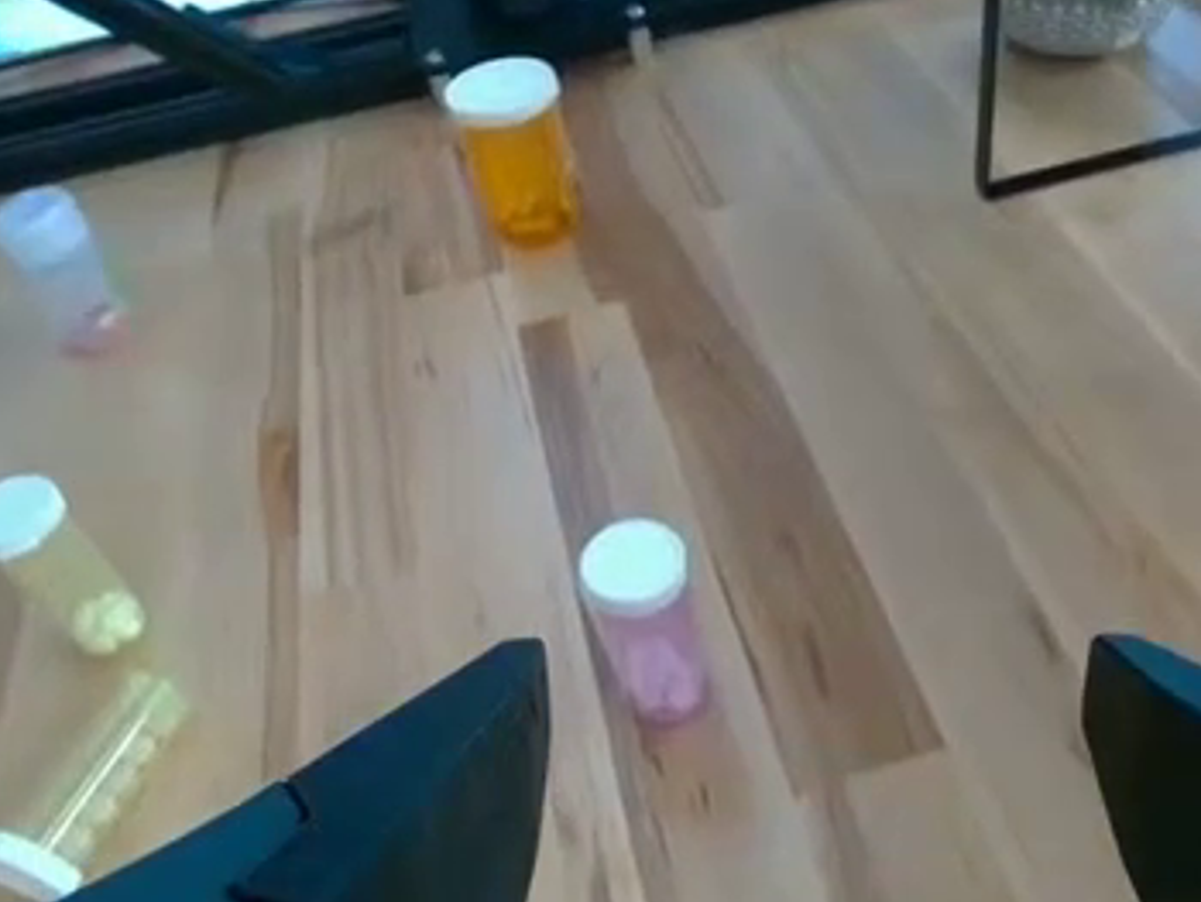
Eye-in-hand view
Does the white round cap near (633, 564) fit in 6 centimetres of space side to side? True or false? True
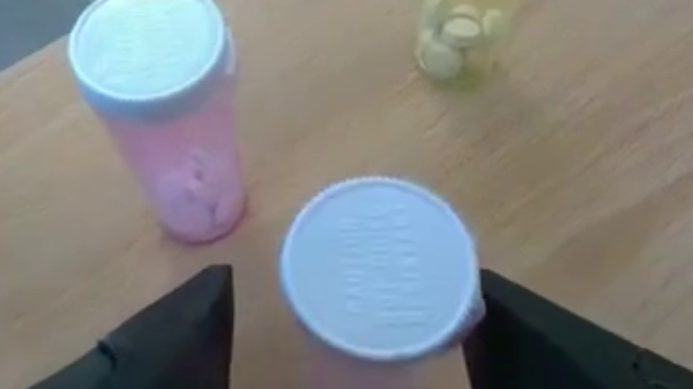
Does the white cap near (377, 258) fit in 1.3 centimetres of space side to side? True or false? False
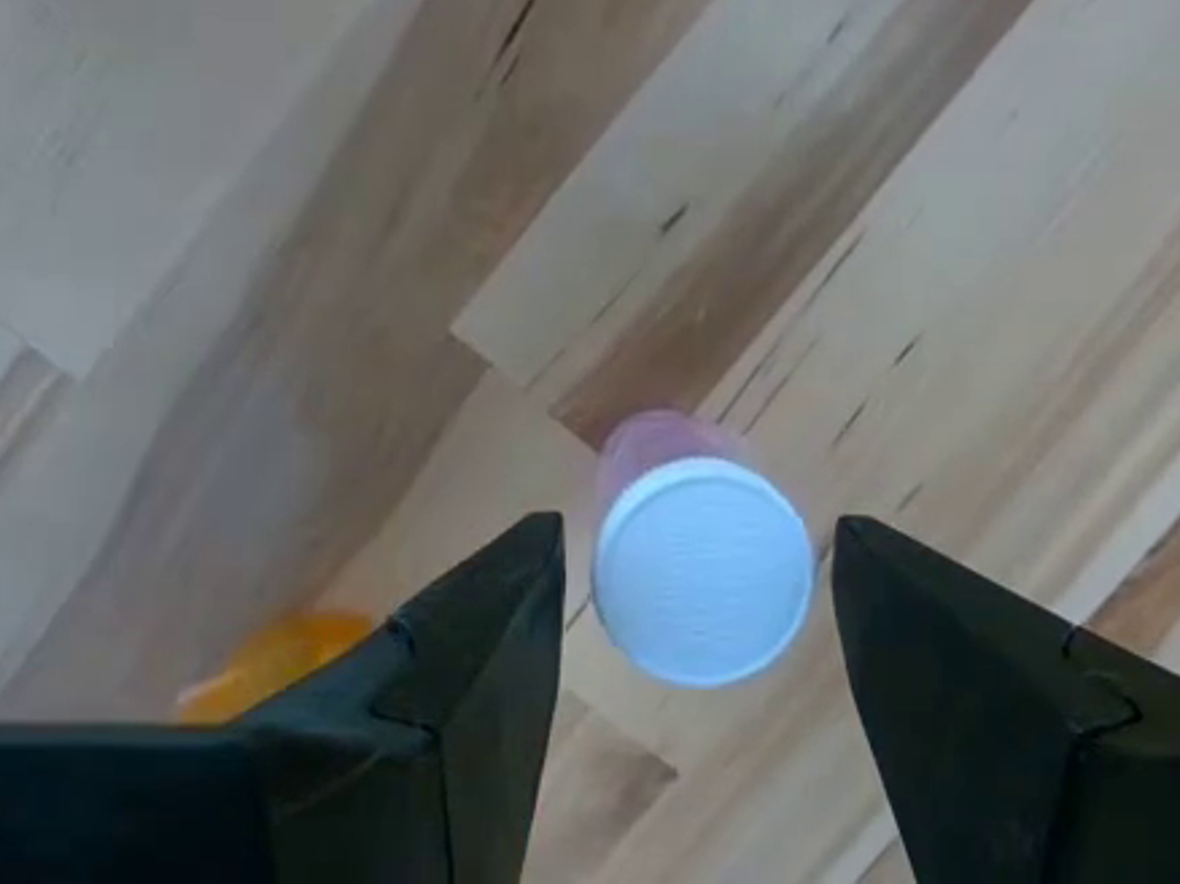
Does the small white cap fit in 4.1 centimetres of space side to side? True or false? True
